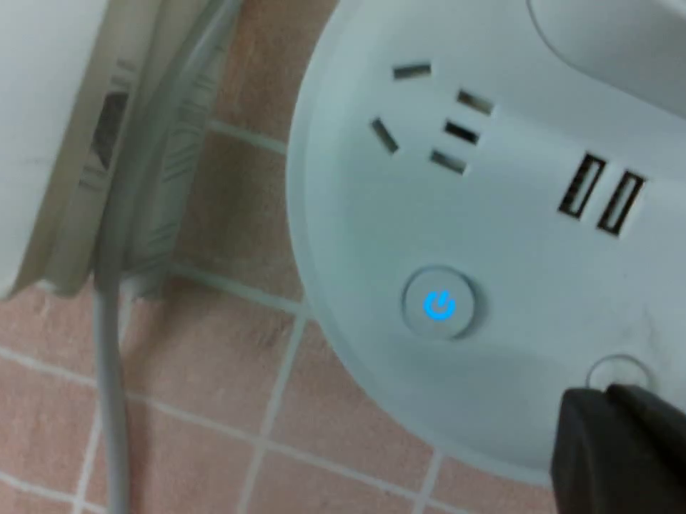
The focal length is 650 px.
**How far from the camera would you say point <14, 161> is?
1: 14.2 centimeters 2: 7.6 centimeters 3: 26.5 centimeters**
1

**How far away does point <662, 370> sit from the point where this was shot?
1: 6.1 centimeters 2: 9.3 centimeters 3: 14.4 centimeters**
3

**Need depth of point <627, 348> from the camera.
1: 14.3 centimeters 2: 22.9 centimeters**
1

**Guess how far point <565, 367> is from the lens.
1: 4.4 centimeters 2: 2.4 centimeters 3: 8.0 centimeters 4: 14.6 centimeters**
4

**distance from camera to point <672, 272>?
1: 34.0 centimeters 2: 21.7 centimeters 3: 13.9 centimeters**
3

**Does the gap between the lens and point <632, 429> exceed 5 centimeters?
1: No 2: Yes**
2

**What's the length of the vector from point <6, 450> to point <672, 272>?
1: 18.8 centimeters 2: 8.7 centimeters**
1

